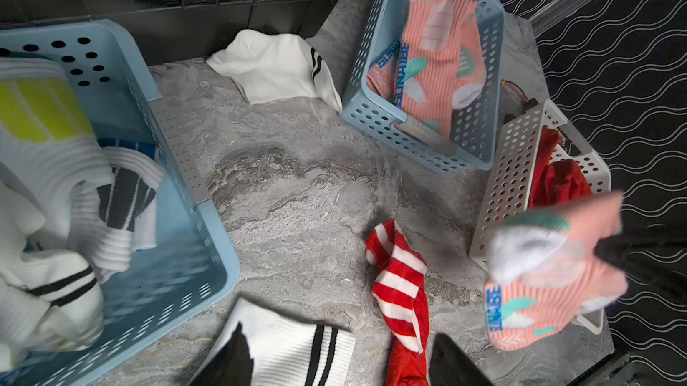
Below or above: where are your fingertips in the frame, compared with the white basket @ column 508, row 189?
below

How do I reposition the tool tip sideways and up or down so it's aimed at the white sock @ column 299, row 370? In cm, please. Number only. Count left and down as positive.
(4.3, 18.3)

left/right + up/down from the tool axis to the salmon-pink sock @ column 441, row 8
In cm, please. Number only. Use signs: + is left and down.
(-13.2, -12.5)

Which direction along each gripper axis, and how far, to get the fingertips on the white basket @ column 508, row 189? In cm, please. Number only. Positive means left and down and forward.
(-25.6, 10.2, 32.6)

